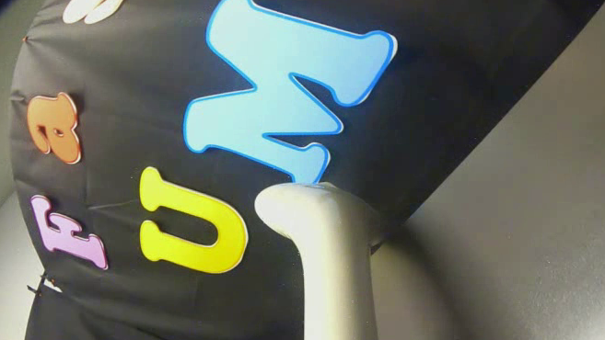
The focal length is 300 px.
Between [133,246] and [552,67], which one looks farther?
[133,246]

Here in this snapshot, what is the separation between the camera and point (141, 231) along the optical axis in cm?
68.5

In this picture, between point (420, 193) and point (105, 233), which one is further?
point (105, 233)

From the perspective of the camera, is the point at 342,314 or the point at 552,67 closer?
the point at 342,314

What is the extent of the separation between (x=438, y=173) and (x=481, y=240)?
36.2cm

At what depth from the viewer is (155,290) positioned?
0.782 metres

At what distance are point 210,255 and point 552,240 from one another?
2.311 feet

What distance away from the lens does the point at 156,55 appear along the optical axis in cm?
46.3

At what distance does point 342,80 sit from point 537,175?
0.361 metres

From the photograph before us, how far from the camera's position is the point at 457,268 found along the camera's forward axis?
16.6cm

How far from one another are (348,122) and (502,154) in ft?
1.068

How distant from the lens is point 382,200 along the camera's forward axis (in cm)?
54.0

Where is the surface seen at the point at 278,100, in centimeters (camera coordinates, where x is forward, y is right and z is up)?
(48.2, -4.1, 13.1)

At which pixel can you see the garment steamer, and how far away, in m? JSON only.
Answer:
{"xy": [337, 326], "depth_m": 0.097}

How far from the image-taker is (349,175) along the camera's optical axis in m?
0.531

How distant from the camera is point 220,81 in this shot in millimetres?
479

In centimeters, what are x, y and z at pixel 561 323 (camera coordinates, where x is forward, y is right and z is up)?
(7.8, 11.3, -7.0)

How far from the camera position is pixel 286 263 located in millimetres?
658
